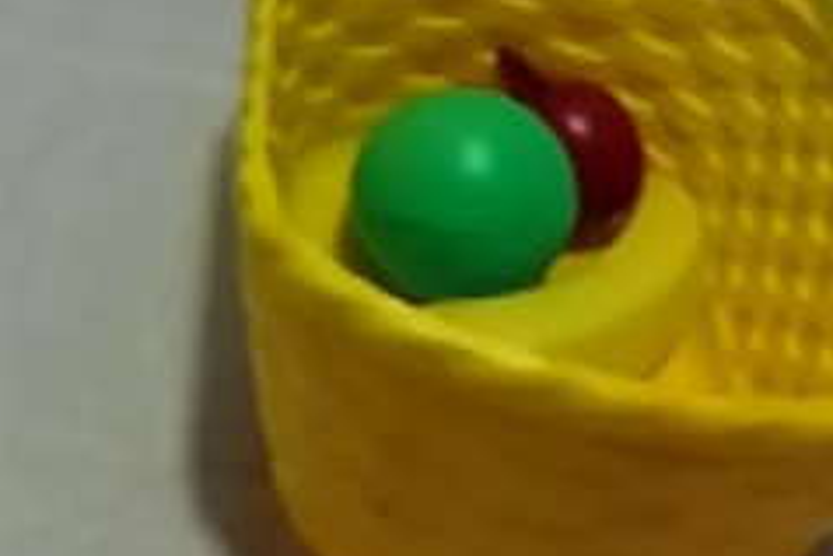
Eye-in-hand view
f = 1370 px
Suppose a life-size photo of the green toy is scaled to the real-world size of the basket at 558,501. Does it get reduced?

no

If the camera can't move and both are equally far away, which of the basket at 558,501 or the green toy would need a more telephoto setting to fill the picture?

the green toy

